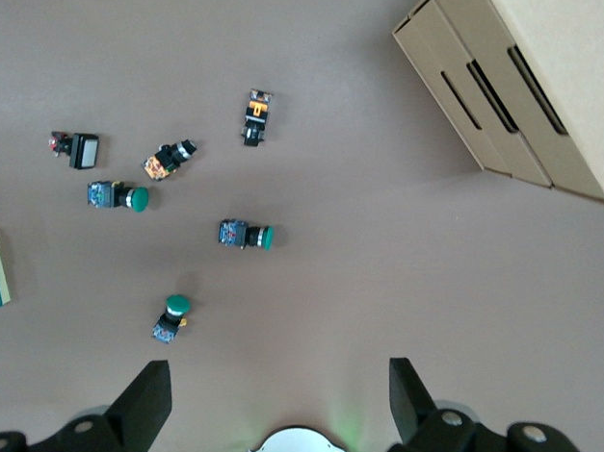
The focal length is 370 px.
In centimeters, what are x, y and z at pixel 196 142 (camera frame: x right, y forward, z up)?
(-15.6, 55.2, 12.3)

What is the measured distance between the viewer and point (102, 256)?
0.60m

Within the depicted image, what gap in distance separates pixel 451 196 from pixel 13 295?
736 millimetres

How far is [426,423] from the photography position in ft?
0.34

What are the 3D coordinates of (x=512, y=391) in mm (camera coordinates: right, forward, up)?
(385, 669, -303)

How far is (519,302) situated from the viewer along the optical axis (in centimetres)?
61.9

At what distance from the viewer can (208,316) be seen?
0.63 metres

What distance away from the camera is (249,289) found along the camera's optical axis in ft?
2.03

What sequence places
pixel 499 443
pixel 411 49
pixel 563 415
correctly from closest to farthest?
pixel 499 443 < pixel 411 49 < pixel 563 415

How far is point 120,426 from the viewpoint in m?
0.11

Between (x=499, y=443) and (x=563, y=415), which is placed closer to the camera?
(x=499, y=443)

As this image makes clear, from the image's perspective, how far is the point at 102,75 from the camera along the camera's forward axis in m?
0.53

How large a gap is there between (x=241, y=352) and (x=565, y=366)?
0.58 metres

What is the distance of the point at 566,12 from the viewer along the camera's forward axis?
275mm

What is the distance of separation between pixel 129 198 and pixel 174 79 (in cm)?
18.4

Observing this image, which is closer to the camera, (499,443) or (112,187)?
(499,443)

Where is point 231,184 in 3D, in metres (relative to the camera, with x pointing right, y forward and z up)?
(-0.107, 0.569, 0.064)

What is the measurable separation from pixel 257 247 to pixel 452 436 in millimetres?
513

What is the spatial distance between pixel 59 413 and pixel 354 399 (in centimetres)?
55.1

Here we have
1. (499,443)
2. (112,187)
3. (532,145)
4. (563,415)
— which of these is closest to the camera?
(499,443)

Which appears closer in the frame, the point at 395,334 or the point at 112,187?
the point at 112,187

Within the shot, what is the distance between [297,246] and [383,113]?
0.788ft

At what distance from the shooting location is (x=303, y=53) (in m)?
0.52
